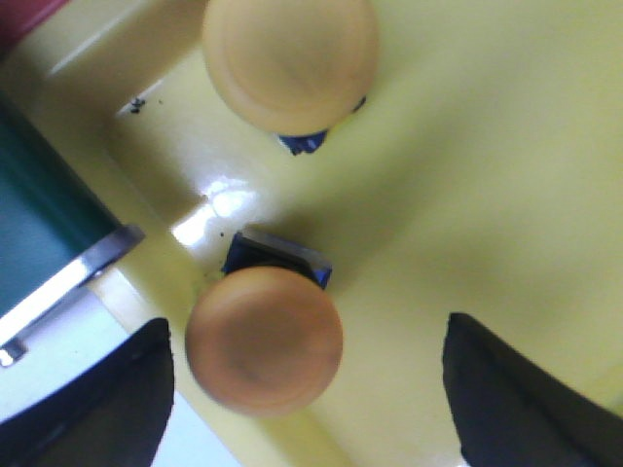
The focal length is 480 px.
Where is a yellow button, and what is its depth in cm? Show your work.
Pixel: (263, 339)
Opposite edges: (201, 296), (339, 365)
Size in pixels = sqrt((339 - 201)^2 + (365 - 296)^2) = 154 px
Actual size: about 3.9 cm
Distance from the camera = focal length * actual size / size in pixels = 480 * 3.9 / 154 = 12.2 cm
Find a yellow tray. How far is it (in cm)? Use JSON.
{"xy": [507, 175], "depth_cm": 19.0}
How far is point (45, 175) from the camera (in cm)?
11.8
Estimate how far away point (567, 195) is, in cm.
19.3
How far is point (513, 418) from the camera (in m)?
0.083
